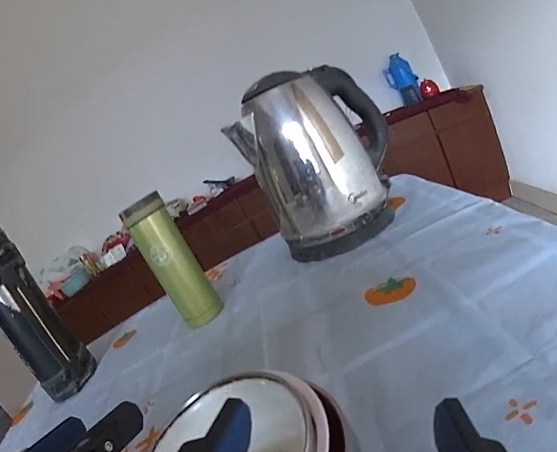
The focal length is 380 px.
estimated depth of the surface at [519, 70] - 5 feet
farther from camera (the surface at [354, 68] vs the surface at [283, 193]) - The surface at [354, 68]
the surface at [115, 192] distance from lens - 8 feet
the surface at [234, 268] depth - 2 feet
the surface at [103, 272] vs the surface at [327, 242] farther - The surface at [103, 272]
